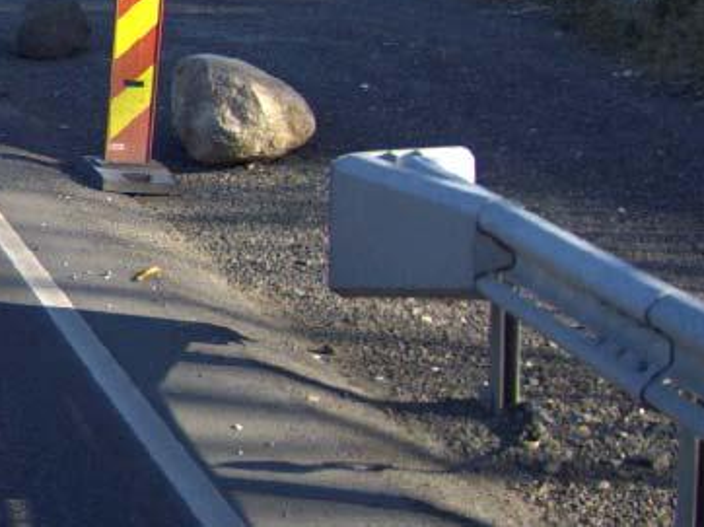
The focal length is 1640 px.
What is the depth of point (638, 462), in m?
5.53
